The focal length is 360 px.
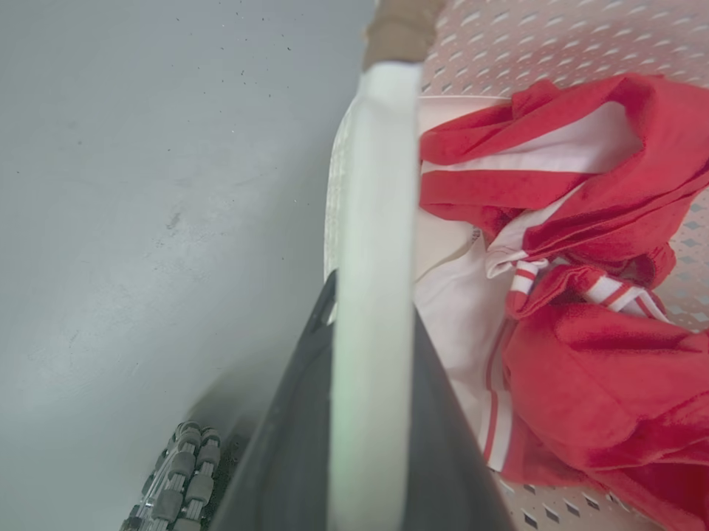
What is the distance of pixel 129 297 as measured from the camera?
0.421 metres

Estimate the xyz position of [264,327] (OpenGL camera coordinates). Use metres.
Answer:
(-0.110, -0.075, -0.453)

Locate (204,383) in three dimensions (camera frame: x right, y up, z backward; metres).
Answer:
(-0.180, -0.142, -0.449)

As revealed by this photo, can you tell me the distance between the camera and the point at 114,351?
16.79 inches

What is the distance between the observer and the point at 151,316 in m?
0.428

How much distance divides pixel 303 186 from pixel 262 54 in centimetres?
15.1

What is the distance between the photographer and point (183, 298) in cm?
43.1

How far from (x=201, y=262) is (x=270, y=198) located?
0.109m

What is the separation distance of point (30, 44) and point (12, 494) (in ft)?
1.687

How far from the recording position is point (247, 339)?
1.481 feet

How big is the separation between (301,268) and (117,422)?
281 mm

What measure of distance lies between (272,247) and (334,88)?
7.88 inches

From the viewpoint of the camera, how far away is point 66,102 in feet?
1.245

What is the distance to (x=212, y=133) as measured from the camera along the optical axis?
40.7cm

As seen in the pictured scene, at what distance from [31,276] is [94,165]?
0.140 m

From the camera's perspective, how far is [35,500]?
0.440 m

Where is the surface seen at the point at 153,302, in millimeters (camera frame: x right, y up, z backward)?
(-230, -43, -427)

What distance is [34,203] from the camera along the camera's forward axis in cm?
39.1
